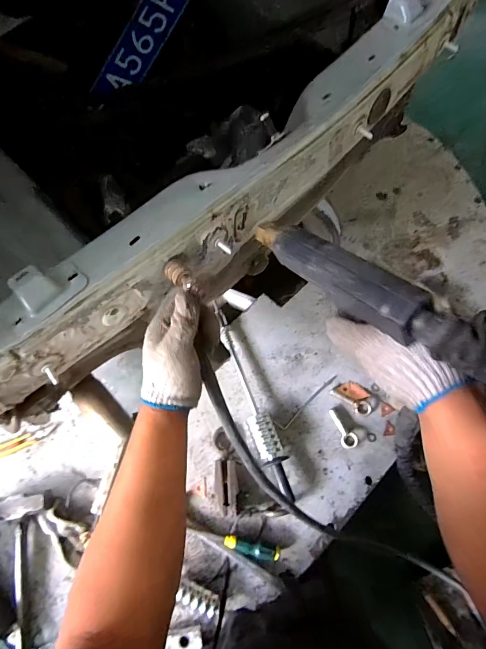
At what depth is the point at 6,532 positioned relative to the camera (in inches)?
32.91

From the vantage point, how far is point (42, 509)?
83.0cm

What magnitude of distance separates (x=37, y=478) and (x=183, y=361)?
76.0 cm

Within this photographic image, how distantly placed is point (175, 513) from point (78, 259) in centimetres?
29.8

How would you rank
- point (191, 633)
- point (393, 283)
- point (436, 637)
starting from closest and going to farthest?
point (393, 283) < point (191, 633) < point (436, 637)

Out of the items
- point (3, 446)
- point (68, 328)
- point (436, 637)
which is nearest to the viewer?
point (68, 328)

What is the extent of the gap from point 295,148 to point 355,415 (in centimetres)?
70.6

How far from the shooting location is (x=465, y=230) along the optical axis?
1.12 m

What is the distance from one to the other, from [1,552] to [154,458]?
0.77 m

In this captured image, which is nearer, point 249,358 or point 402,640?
point 249,358

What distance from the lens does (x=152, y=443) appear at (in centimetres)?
37.7

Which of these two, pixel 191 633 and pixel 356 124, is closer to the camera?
pixel 356 124

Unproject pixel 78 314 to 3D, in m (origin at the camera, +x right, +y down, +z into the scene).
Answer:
(-0.172, -0.010, 0.361)

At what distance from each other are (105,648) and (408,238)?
1.20 meters

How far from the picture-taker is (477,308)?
1.04m

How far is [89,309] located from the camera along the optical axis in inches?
14.37

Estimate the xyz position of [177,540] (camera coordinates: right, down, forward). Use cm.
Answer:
(-7.0, 23.1, 37.1)

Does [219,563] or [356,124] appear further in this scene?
[219,563]

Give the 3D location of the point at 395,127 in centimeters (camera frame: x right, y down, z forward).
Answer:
(36.8, -47.4, 83.6)

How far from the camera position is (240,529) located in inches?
31.89

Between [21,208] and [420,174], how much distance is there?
1.20 metres

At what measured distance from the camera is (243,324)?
1015mm

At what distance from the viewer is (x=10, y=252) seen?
0.58m
